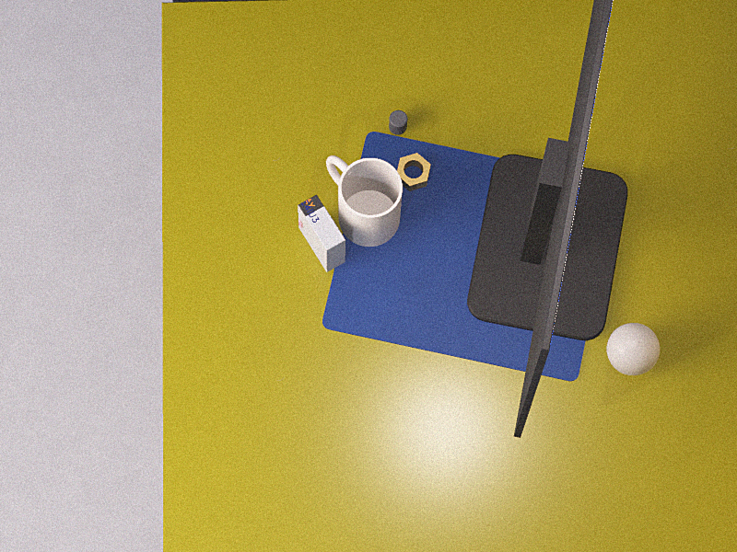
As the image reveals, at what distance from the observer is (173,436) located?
2.608 metres

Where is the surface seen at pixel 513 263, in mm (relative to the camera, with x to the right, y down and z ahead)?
(177, -15, 2669)

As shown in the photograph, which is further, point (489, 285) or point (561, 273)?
point (489, 285)

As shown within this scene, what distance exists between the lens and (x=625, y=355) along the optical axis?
2588 millimetres

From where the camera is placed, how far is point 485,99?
2749mm

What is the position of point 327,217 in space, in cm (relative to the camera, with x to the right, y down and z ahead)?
(-4.9, -7.0, 260.6)

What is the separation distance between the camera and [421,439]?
261.1 cm

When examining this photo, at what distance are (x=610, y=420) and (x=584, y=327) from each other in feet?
0.383

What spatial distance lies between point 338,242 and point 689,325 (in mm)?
442

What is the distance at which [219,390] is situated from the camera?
262.6 cm

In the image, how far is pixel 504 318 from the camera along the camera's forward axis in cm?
264.7

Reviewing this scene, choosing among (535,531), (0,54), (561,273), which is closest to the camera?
(561,273)

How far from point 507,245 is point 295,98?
1.074 feet

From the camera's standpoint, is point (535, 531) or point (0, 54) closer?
point (535, 531)

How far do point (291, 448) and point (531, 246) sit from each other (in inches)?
14.72

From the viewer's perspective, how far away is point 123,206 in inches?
141.21

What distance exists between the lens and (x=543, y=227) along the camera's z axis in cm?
254.4

